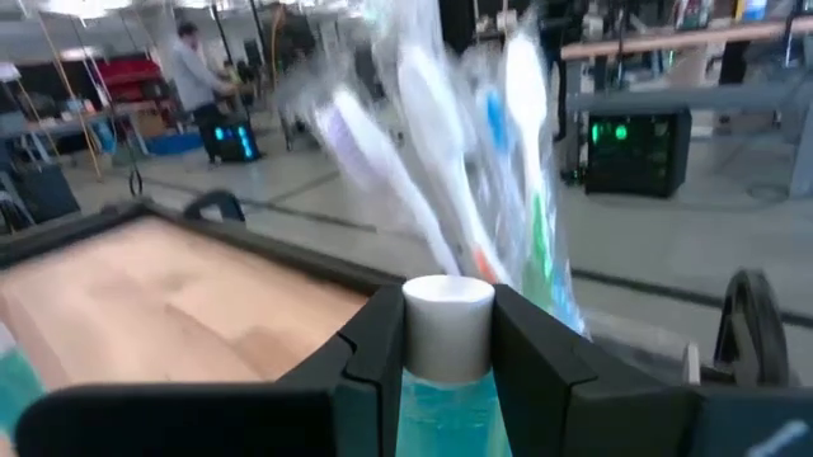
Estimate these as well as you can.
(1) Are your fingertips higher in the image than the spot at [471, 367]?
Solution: yes
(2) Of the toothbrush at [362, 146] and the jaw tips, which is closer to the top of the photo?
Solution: the toothbrush at [362, 146]
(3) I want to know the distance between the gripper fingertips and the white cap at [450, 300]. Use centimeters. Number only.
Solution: 2
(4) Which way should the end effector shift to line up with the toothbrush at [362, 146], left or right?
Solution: left
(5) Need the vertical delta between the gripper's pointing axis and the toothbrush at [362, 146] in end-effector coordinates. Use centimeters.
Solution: up by 3
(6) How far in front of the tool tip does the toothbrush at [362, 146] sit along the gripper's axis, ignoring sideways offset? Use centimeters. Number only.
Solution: 4
